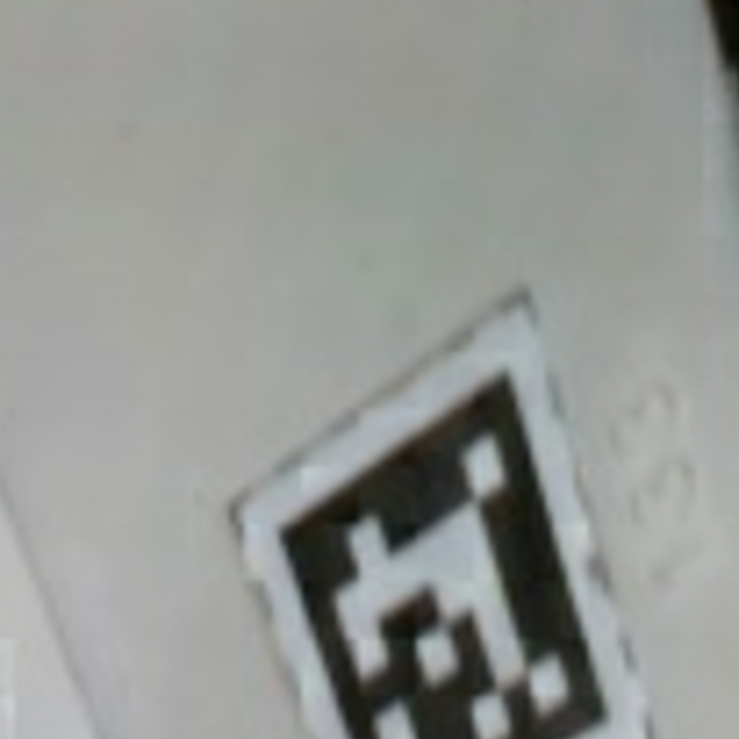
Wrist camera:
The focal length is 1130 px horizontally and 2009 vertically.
The surface at (448, 240) — depth?
(1) 17 cm (2) 8 cm
(2)
Could you estimate how far the surface at (226, 10) is from the camera?
(1) 8 cm (2) 2 cm (3) 4 cm
(1)
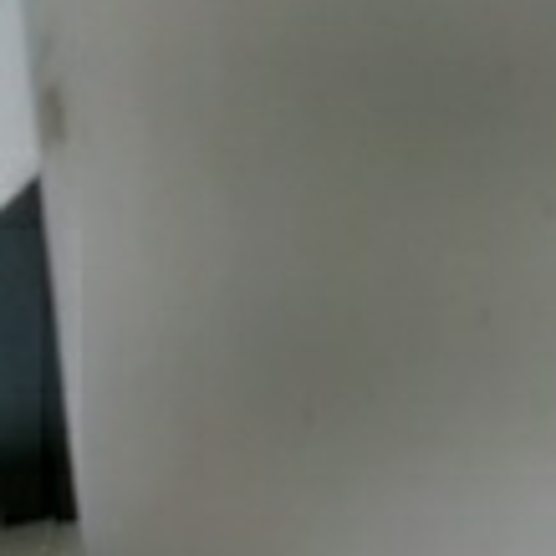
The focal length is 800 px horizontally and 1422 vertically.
The surface at (28, 420) — depth?
(1) 6 cm (2) 13 cm (3) 26 cm
(3)
Could you estimate how far the surface at (48, 354) is from the camera?
(1) 60 cm (2) 39 cm (3) 92 cm (4) 26 cm
(4)
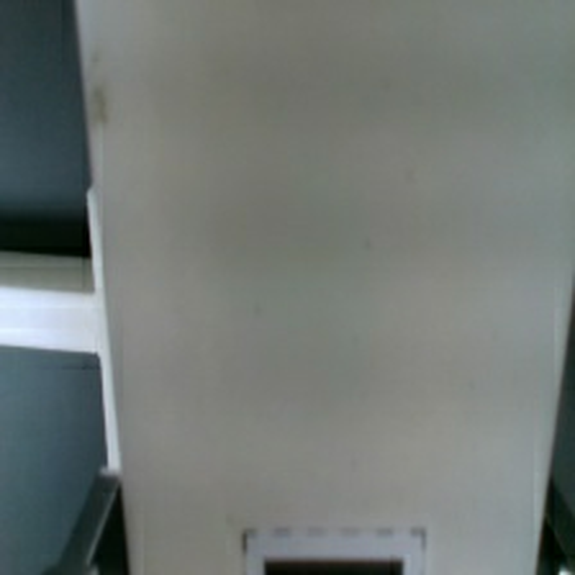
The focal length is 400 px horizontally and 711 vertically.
The surface at (62, 419) — depth?
(1) 13 cm (2) 27 cm (3) 3 cm (4) 7 cm
(2)
Could you estimate how far the surface at (34, 168) is from the camera?
(1) 14 cm (2) 24 cm
(2)
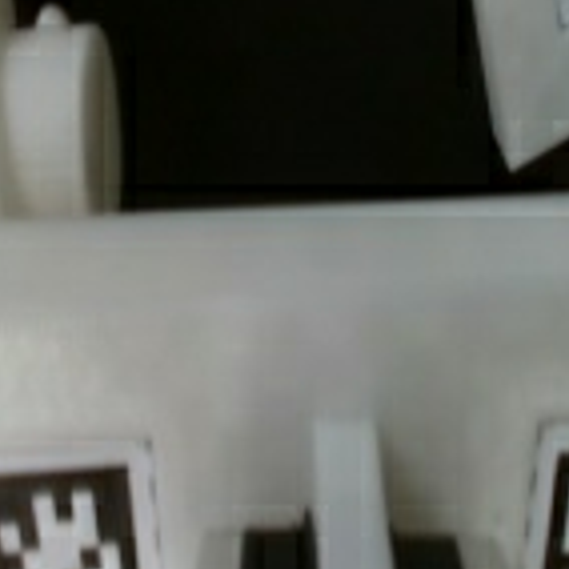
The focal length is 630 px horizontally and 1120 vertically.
The surface at (210, 438) — depth?
(1) 4 cm (2) 14 cm (3) 7 cm (4) 2 cm
(3)
Could you estimate how far the surface at (426, 334) is from the camera?
(1) 14 cm (2) 4 cm (3) 2 cm (4) 7 cm
(4)
